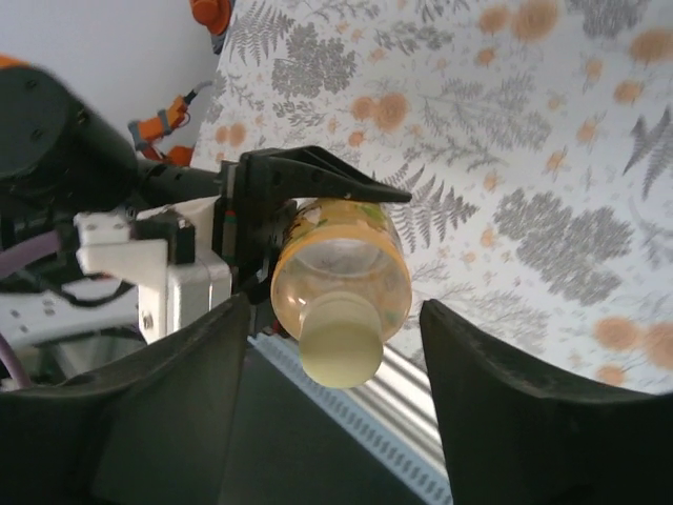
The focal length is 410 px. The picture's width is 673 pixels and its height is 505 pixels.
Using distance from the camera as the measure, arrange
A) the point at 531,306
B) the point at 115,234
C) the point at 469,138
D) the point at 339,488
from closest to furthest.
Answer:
the point at 115,234 → the point at 531,306 → the point at 469,138 → the point at 339,488

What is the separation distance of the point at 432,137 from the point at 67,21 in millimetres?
541

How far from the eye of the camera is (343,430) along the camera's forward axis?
54.0cm

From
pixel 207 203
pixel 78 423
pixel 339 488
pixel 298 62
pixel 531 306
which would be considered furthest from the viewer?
pixel 298 62

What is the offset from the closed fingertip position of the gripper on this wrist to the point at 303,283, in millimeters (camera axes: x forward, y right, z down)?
(29, -13, -5)

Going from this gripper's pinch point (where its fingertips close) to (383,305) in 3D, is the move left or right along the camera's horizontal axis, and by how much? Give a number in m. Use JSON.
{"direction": "right", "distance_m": 0.021}

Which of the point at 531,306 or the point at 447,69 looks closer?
the point at 531,306

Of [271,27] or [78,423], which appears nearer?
[78,423]

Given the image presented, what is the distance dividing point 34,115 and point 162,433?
0.173 m

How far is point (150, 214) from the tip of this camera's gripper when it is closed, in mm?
87

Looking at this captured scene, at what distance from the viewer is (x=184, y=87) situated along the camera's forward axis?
0.749m

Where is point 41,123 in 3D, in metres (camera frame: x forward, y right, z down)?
(0.180, -0.130, -0.056)

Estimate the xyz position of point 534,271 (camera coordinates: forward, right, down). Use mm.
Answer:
(403, 192, 21)

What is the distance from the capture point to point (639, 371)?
0.352 m

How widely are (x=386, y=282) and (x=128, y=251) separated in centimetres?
10.2

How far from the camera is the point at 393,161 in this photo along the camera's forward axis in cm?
49.8

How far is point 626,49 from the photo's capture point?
1.183 feet

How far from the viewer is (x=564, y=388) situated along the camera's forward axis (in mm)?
68

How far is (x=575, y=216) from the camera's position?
1.255ft

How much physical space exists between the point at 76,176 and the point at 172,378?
0.542 feet

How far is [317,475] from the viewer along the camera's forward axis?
565 millimetres

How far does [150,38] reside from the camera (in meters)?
0.670

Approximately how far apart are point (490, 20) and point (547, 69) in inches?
3.37

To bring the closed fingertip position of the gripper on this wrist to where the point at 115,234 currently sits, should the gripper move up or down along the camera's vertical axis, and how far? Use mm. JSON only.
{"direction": "up", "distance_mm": 25}

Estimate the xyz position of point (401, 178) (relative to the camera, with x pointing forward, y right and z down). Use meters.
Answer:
(0.492, 0.074, -0.086)

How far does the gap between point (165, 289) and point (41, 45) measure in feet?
2.003

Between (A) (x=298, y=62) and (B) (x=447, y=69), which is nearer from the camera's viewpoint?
(B) (x=447, y=69)
